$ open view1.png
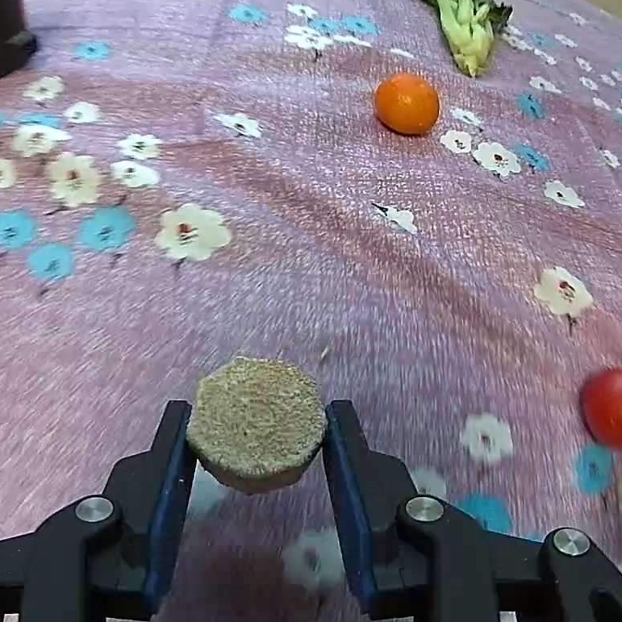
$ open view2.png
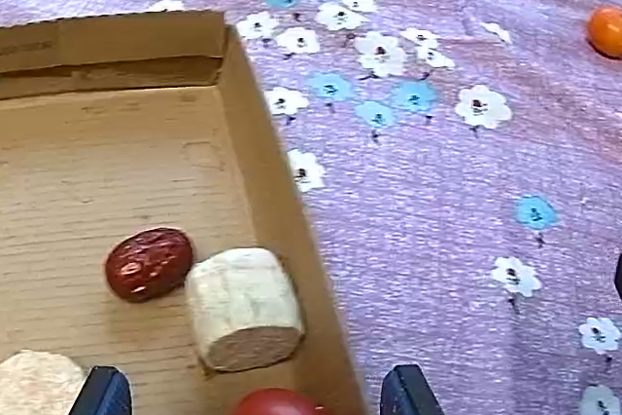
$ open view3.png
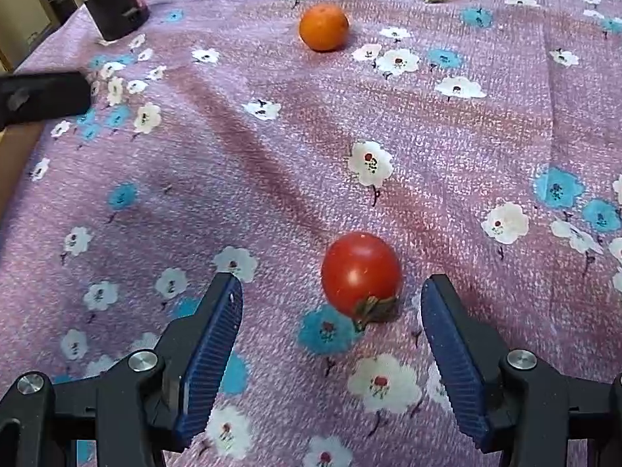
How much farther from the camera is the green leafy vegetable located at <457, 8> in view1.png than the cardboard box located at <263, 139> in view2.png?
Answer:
85 mm.
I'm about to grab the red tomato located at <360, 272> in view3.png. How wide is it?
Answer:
About 29 mm.
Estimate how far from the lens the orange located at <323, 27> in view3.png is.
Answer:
About 246 mm.
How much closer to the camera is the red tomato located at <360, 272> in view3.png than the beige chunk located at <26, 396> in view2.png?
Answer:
21 mm.
